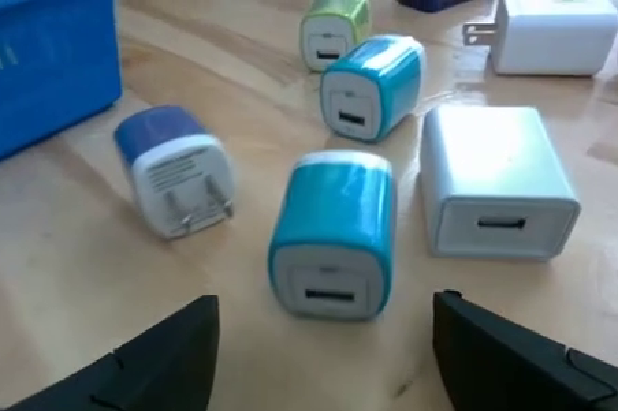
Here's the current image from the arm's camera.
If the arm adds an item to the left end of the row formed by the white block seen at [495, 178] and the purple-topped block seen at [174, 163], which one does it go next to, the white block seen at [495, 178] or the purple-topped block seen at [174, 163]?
The purple-topped block

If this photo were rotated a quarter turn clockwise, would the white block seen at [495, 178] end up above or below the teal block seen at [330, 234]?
Below

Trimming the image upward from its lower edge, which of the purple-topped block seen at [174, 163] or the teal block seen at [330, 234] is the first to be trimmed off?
The teal block

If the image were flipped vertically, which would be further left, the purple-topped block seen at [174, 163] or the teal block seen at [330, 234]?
The purple-topped block

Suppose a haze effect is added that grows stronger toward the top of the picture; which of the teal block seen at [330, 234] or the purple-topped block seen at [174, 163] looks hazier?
The purple-topped block

